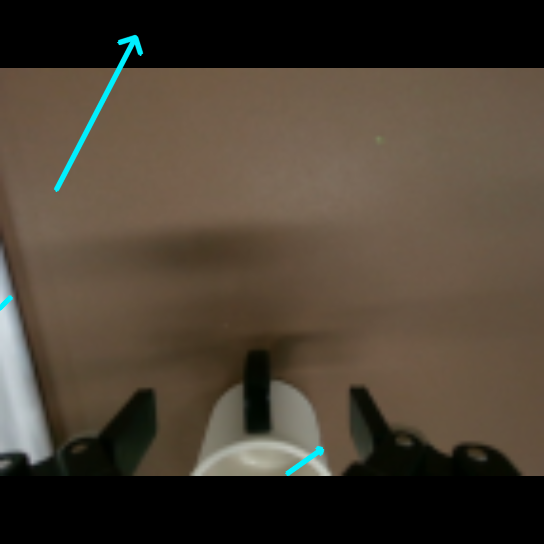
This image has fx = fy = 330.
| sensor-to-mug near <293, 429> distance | 21.0 cm |
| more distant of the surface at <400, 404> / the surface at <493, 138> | the surface at <400, 404> |
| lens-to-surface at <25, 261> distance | 24.7 cm |
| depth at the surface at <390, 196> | 23.8 cm |
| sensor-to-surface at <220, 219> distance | 24.1 cm |
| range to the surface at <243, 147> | 23.2 cm |
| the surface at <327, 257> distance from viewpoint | 24.6 cm |
